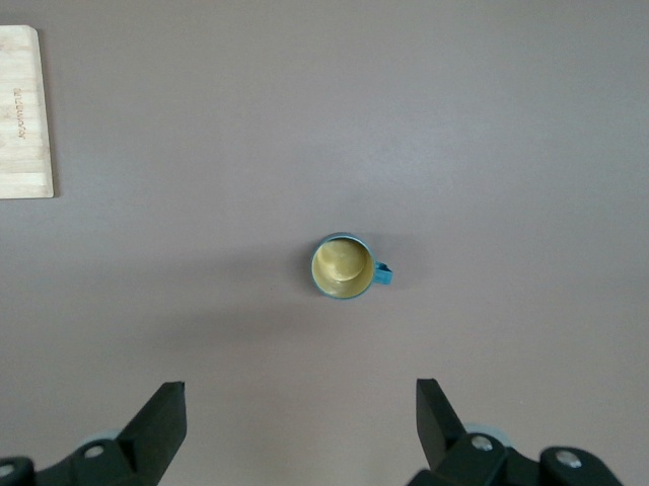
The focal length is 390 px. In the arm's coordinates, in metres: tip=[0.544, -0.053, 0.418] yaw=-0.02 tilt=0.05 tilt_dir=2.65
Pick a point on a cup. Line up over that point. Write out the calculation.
Cup: pixel (346, 268)
Spot straight below the gripper: (329, 258)
Gap right in the image ~ 0.024 m
Gap up in the image ~ -0.016 m
Image right, in the arm's axes = (cos(yaw), sin(yaw)) = (cos(-0.02), sin(-0.02)) = (1.000, -0.020)
Image up, in the arm's axes = (-sin(yaw), cos(yaw)) = (0.020, 1.000)
Move = gap right * image right + gap up * image up = 0.024 * (1.000, -0.020) + (-0.016) * (0.020, 1.000) = (0.024, -0.016) m
New position = tip + move = (0.544, -0.053) + (0.024, -0.016) = (0.568, -0.069) m
Distance to move = sqrt(0.024**2 + (-0.016)**2) = 0.029 m
Lined up before the move (within 0.02 m)? 0.029 >= 0.02, so no
